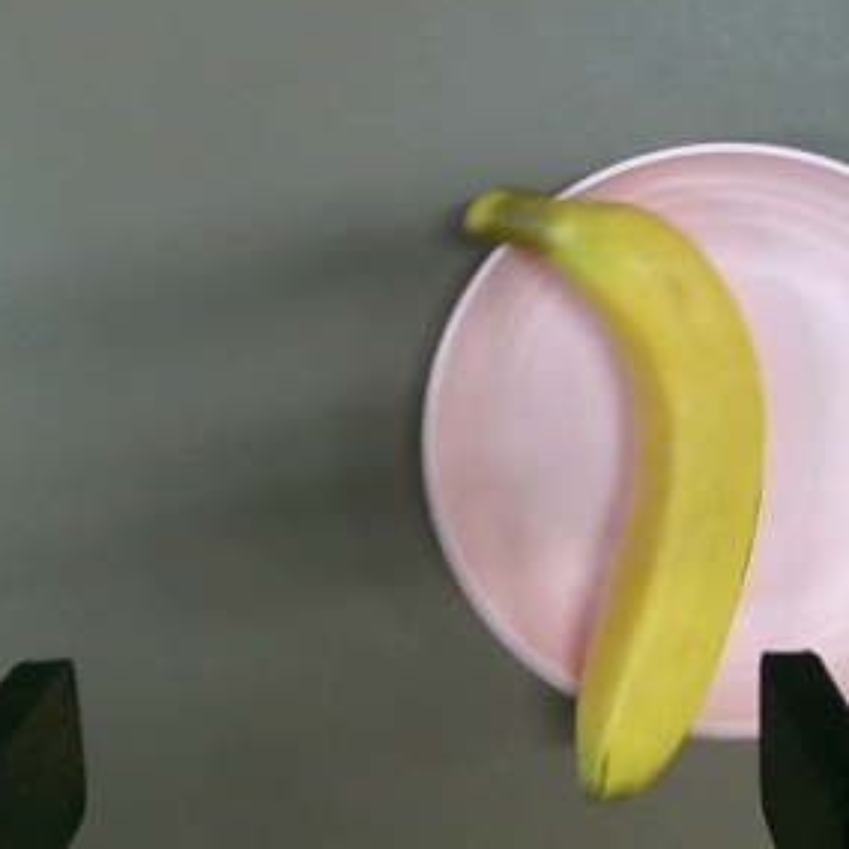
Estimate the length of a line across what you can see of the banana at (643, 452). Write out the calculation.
True size ~ 16.3 cm
Endpoints: (592, 200), (697, 710)
Apparent size = sqrt((697 - 592)**2 + (710 - 200)**2) = 521 px
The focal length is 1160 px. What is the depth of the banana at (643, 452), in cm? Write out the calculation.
Depth = focal length * true size / apparent size = 1160 * 16.3 / 521 = 36.3 cm
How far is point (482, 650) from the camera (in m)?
0.418
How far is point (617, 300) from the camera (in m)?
0.353
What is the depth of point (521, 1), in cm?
39.3
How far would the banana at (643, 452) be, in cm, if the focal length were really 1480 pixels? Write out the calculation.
Depth = focal length * true size / apparent size = 1480 * 16.3 / 521 = 46.3 cm
